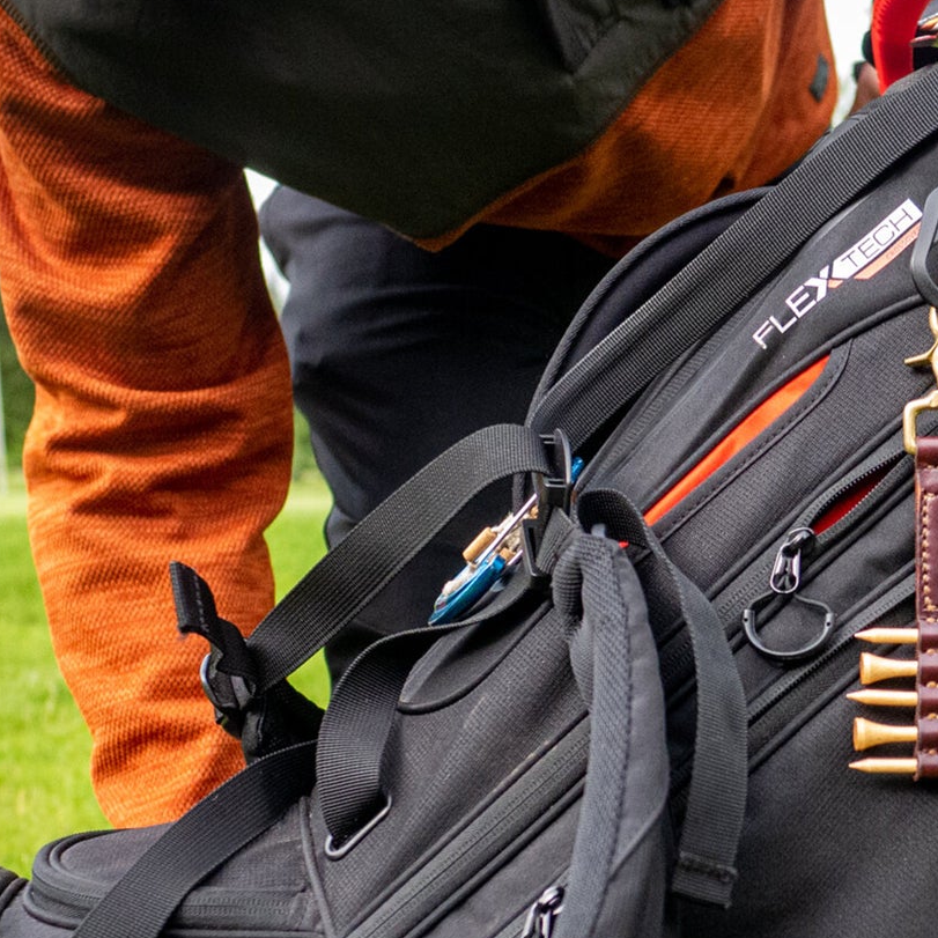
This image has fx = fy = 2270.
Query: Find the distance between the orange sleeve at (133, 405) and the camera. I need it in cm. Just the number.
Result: 107.5
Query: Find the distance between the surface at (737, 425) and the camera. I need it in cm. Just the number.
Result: 82.8
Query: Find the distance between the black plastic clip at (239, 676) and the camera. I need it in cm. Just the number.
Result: 88.8
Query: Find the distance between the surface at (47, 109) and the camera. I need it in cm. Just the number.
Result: 103.0
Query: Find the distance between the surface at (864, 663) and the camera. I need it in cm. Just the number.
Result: 76.3
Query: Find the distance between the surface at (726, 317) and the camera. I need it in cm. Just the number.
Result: 86.0
